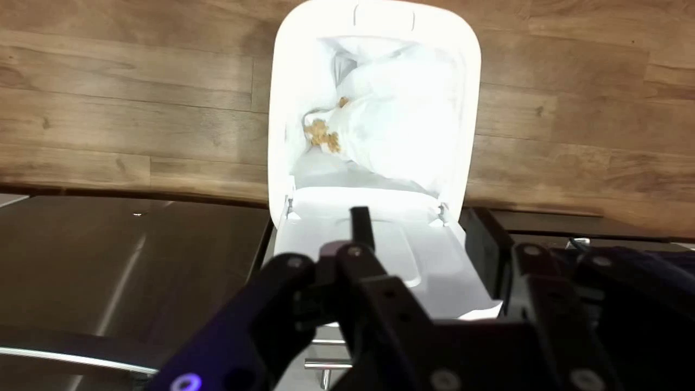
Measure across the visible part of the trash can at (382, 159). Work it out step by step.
Real span ~ 32.7 cm
Edge pixels: (267, 168), (472, 153)
Span in pixels = sqrt((472 - 267)**2 + (168 - 153)**2) = 206 px
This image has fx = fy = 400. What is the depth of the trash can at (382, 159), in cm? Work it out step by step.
Depth = focal length * real span / span in pixels = 400 * 32.7 / 206 = 63.5 cm
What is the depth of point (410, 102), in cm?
72.8
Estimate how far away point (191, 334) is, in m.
0.58
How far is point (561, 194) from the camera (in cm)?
131.4
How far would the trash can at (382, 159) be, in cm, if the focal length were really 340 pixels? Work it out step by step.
Depth = focal length * real span / span in pixels = 340 * 32.7 / 206 = 54.0 cm
